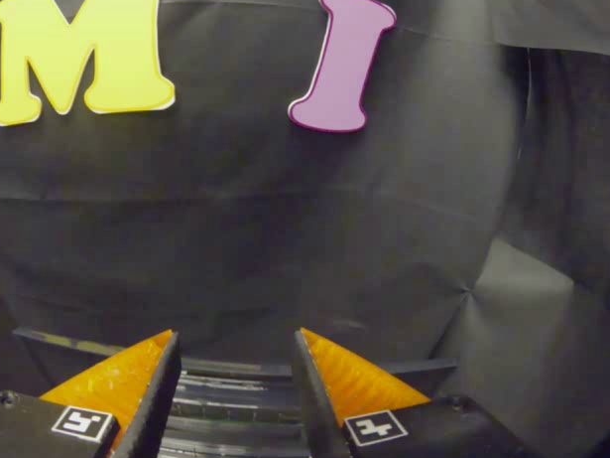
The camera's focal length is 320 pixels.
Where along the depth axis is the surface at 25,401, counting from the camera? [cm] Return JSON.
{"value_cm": 5.2}
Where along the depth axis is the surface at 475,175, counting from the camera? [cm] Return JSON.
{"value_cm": 53.5}
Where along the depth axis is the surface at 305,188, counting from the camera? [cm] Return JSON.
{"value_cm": 60.9}
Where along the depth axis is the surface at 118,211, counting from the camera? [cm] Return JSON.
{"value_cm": 53.1}
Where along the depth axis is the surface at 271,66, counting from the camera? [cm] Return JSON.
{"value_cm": 44.7}
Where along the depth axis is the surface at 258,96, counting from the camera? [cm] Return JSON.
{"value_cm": 47.5}
